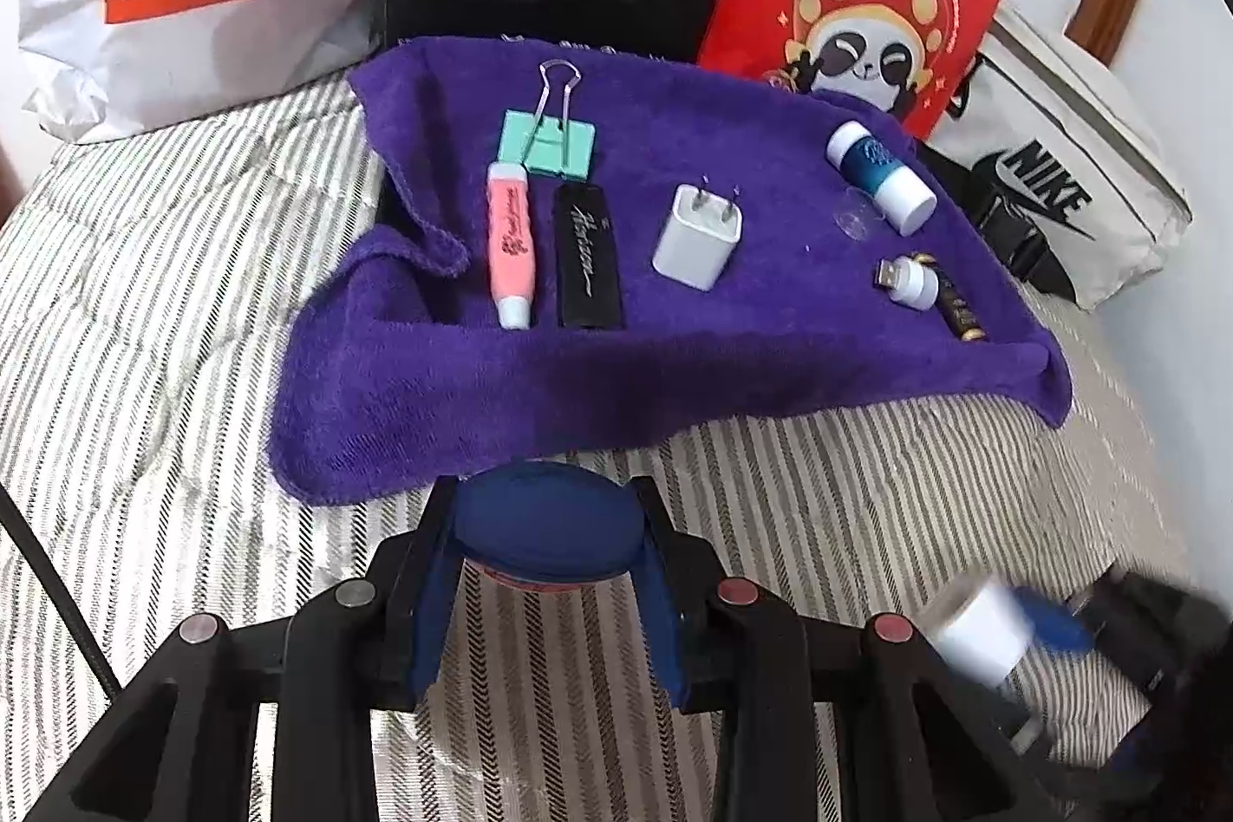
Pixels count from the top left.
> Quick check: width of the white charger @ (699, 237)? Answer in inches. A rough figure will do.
1 inch.
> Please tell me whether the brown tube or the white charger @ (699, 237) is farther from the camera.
The brown tube.
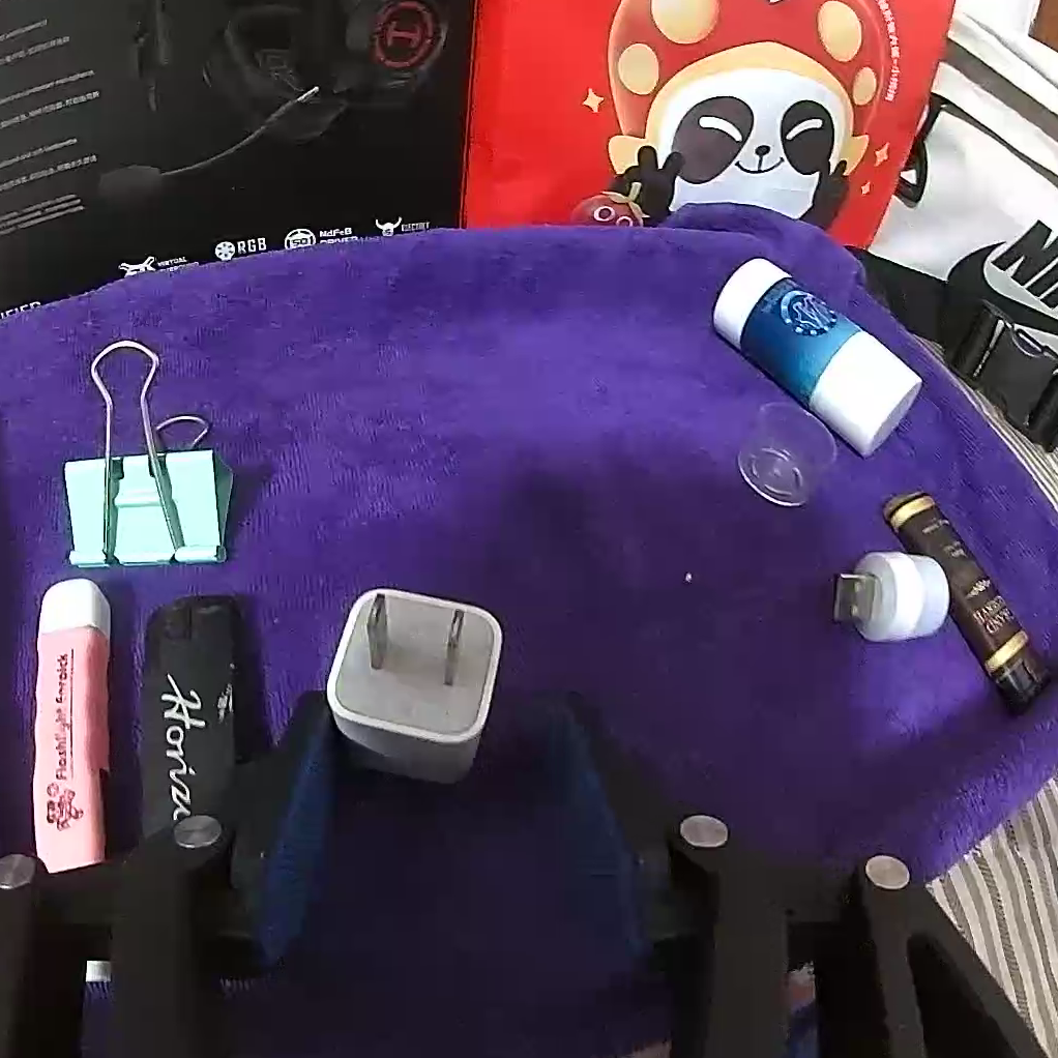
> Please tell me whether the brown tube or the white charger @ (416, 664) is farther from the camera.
The brown tube.
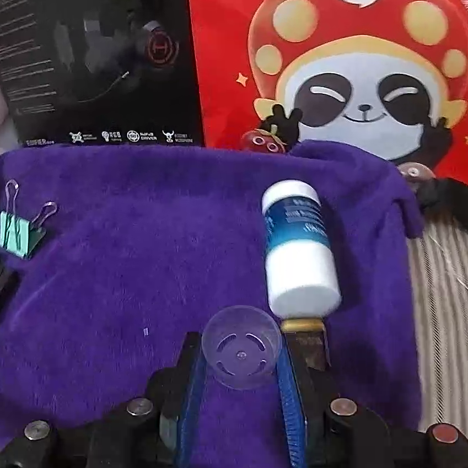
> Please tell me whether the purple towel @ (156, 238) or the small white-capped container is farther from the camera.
The purple towel.
